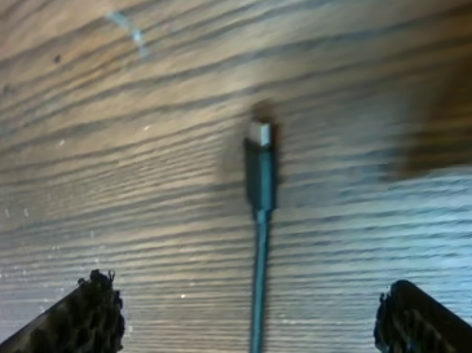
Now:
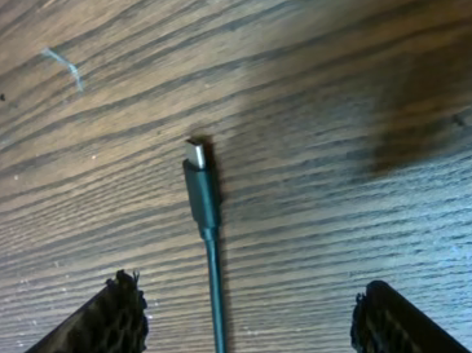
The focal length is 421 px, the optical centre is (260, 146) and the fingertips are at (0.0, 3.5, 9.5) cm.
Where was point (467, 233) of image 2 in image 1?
out of view
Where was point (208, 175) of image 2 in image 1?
[271, 156]
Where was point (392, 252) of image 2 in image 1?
[452, 252]
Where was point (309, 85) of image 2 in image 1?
[390, 72]
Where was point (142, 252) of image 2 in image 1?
[186, 230]
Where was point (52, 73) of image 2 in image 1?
[113, 37]
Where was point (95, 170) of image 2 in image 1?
[145, 141]
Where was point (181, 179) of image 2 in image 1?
[237, 159]
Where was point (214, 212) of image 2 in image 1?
[271, 195]
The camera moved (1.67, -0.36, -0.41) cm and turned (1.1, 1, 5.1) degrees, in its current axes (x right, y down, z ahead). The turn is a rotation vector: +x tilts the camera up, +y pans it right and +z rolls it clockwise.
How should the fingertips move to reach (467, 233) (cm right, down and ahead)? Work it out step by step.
Match in image 1: out of view, so can't triangulate
Depth ≈ 11.6 cm
Right of the camera = (x - centre x) * depth / focal length = (467 - 260) * 11.6 / 421 = 5.7 cm
Down from the camera = (y - centre y) * depth / focal length = (233 - 146) * 11.6 / 421 = 2.4 cm
From the fingertips = (right, down, depth) - fingertips = (5.7, 2.4, 11.6) - (0.0, 3.5, 9.5) = (5.7, -1.1, 2.1) cm
Between the fingers? no
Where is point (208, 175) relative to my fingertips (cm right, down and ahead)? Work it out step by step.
Match in image 1: (271, 156)
Lens distortion: small
With the camera's turn undone = (271, 156) rotated by (-1.1, -1, -5.1) degrees = (265, 163)
Disparity in x = 265 - 208 = 57 px
Pixels from centre = 265 - 260 = 5 px
Depth = (focal length * move right - pixels from centre * move ahead) / disparity = (421 * 1.67 - 5 * (-0.41)) / 57 = (703.07 - (-2.05)) / 57 = 705.12 / 57 = 12.4 cm
Right of the camera = (x - centre x) * depth / focal length = (208 - 260) * 12.4 / 421 = -1.5 cm
Down from the camera = (y - centre y) * depth / focal length = (175 - 146) * 12.4 / 421 = 0.9 cm
From the fingertips = (right, down, depth) - fingertips = (-1.5, 0.9, 12.4) - (0.0, 3.5, 9.5) = (-1.5, -2.6, 2.9) cm
Between the fingers? no
